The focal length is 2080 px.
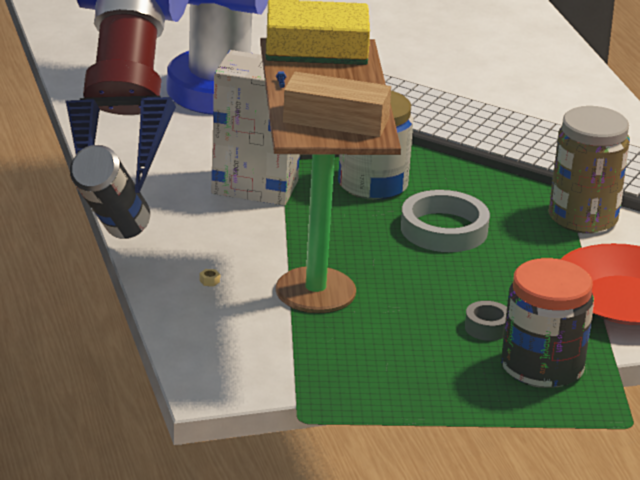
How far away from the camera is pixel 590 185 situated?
91.30 inches

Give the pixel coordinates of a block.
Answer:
[337, 104]

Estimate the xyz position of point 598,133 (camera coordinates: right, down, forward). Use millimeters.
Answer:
(307, -118, 2294)

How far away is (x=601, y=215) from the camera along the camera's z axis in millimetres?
2341

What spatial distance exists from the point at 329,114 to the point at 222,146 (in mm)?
363

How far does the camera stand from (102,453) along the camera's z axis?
3323mm

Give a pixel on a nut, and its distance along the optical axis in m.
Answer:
(209, 277), 2.216 m

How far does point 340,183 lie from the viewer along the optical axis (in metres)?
2.413

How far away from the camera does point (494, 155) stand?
248.1 cm

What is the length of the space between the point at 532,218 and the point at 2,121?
83.37 inches

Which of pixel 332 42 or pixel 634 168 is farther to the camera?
pixel 634 168

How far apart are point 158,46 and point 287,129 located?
0.745 m

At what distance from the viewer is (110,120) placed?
99.94 inches

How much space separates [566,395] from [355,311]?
0.251 meters

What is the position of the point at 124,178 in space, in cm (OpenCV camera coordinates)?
(-20.3, -6.4, 216.0)

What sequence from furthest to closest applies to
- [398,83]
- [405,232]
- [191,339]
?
1. [398,83]
2. [405,232]
3. [191,339]

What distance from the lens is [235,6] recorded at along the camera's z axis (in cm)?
251.1

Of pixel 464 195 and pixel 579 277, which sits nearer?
pixel 579 277

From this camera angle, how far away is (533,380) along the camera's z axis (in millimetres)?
2076
